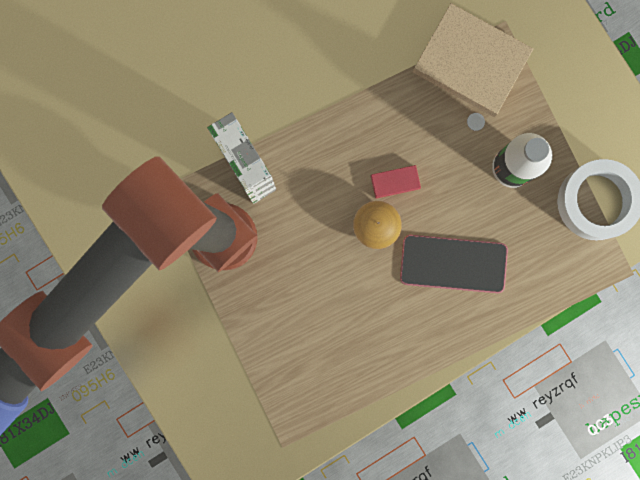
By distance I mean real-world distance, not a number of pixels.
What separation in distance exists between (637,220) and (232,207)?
1.828 feet

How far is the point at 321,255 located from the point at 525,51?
1.326 ft

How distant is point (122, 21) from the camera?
5.354ft

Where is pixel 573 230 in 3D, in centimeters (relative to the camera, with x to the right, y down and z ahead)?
(35.5, -1.3, 160.1)

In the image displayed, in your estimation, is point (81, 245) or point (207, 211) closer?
point (207, 211)

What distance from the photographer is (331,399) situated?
1.599 metres

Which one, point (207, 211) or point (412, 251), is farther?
point (412, 251)

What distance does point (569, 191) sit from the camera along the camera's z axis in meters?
1.569

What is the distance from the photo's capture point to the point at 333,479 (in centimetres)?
231.6

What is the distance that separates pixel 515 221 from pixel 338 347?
0.307 m

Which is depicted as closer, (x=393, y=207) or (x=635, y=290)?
(x=393, y=207)

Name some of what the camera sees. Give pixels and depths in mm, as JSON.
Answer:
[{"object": "bottle", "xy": [522, 160], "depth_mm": 1466}, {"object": "box", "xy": [472, 60], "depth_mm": 1597}]

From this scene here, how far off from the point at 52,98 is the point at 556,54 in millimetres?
721

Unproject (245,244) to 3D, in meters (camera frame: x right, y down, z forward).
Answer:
(-0.096, 0.006, 1.475)

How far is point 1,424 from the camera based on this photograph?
1.201m

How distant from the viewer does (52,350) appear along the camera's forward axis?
1.155 m

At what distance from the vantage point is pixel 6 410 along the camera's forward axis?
3.900 feet

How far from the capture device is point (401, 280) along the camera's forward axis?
5.255 ft
